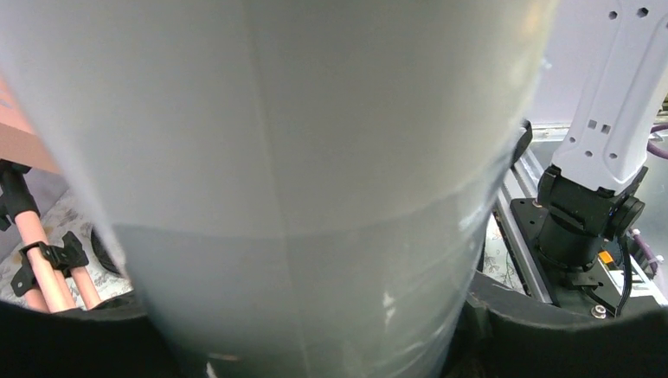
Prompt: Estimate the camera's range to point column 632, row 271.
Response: Its depth is about 43.1 cm.

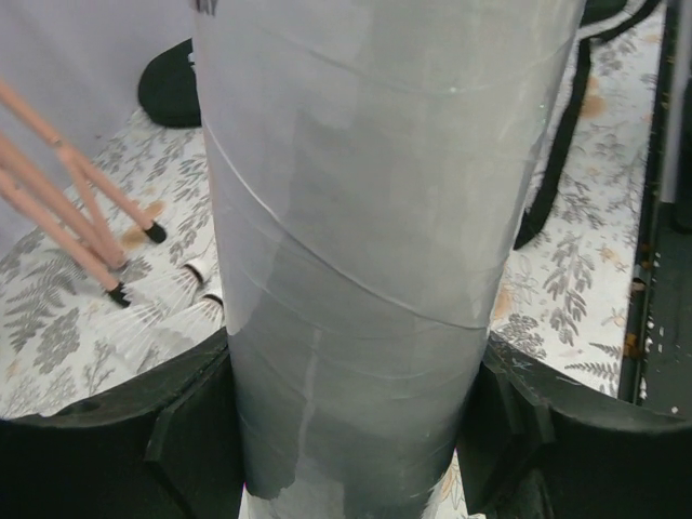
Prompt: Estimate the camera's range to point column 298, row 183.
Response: Its depth is about 6.4 cm.

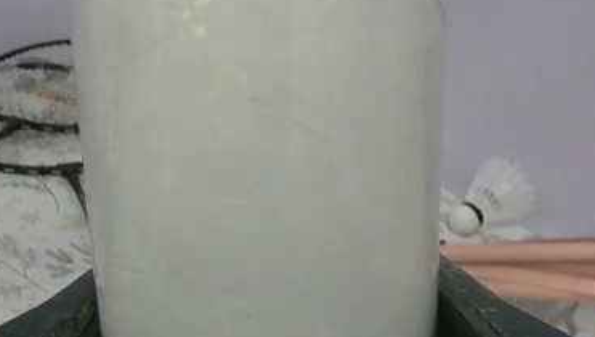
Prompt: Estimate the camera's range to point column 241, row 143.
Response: Its depth is about 8.7 cm.

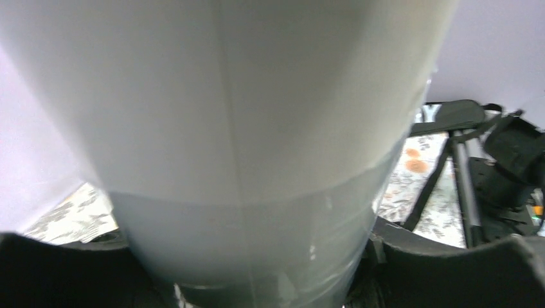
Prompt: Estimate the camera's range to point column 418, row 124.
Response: Its depth is about 62.0 cm.

